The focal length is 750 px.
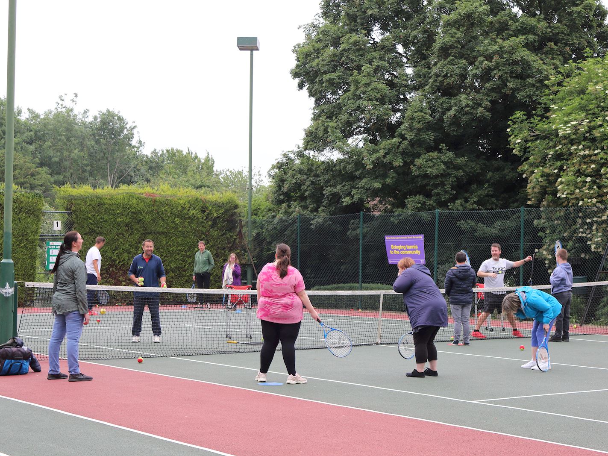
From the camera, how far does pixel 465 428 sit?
6.58 m

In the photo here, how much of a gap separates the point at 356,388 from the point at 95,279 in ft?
26.1

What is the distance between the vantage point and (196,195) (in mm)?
24548

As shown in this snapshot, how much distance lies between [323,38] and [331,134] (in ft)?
13.2

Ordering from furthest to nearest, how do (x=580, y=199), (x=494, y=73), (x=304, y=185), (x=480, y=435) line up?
1. (x=304, y=185)
2. (x=494, y=73)
3. (x=580, y=199)
4. (x=480, y=435)

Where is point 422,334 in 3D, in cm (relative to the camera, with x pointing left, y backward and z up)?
(-154, -981, -138)

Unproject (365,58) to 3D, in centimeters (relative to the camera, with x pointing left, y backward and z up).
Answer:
(-201, -2476, 556)

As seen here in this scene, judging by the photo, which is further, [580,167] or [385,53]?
[385,53]

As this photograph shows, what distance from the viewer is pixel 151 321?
13201 millimetres

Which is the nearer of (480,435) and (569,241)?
(480,435)

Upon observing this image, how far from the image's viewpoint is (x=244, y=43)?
23.9 metres

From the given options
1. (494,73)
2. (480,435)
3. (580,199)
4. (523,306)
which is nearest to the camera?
(480,435)

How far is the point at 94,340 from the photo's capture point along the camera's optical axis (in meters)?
13.7

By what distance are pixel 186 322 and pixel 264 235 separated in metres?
7.87

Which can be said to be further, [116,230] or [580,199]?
[116,230]

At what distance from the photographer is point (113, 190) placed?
23.4 meters

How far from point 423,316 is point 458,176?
14.0 meters

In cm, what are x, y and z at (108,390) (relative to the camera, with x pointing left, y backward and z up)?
(216, -834, -180)

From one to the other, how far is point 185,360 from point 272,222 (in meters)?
13.8

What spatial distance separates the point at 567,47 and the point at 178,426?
20495 millimetres

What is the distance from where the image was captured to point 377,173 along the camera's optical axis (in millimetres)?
23739

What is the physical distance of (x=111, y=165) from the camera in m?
75.4

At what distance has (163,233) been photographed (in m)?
23.7
